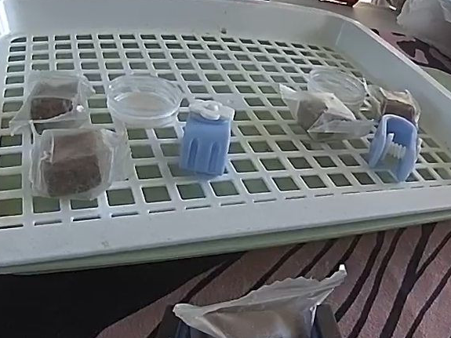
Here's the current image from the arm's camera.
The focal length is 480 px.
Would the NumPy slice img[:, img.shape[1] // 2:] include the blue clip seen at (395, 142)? yes
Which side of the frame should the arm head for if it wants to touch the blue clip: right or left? right
